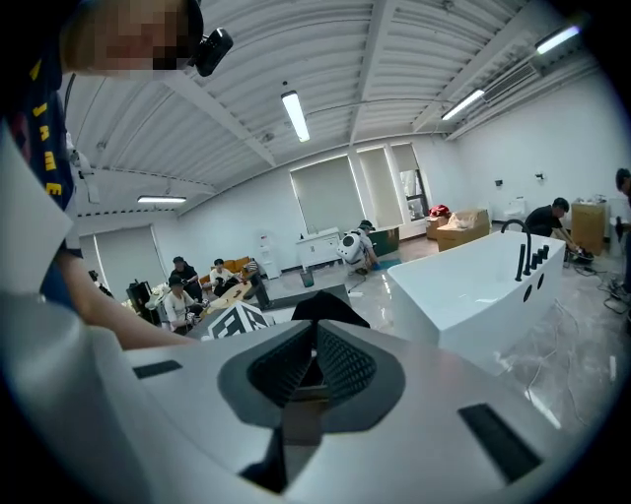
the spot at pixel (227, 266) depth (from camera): 12.0 feet.
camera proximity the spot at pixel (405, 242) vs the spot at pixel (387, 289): The spot at pixel (387, 289).
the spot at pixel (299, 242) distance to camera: 11.1 feet.
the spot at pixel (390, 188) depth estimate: 11.8 feet.
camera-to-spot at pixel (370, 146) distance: 11.0 feet.
